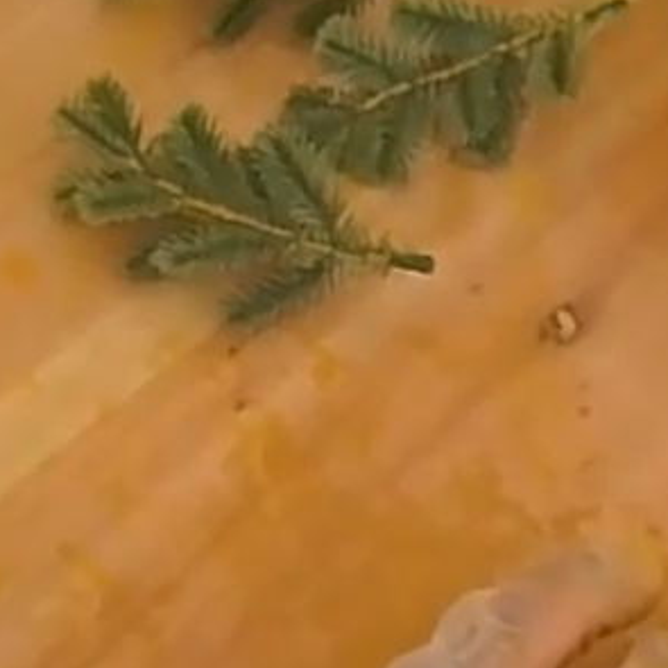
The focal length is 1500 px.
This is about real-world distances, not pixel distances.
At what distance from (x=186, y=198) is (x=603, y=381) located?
9.9cm

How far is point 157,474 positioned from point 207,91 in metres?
0.112

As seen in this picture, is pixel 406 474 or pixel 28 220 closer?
pixel 406 474

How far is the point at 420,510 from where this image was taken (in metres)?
0.309

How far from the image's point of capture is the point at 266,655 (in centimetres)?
29.5

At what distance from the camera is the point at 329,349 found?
0.329 metres

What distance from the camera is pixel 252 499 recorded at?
310 millimetres

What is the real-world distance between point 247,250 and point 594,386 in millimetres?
79

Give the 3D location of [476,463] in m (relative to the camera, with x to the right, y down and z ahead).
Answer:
(0.029, 0.026, 0.314)

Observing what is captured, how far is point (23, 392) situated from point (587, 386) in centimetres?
12.1

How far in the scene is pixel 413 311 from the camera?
333 mm

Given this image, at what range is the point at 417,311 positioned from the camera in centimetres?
33.3

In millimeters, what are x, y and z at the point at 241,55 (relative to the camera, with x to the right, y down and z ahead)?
(-24, -71, 379)

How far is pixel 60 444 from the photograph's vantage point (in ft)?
1.041

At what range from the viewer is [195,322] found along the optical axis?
1.093 feet

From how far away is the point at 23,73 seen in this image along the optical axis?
37.5 centimetres

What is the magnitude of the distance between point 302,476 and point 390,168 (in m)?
0.080

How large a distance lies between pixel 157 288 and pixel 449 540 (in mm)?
86

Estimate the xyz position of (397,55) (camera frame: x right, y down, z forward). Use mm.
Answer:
(15, -65, 351)
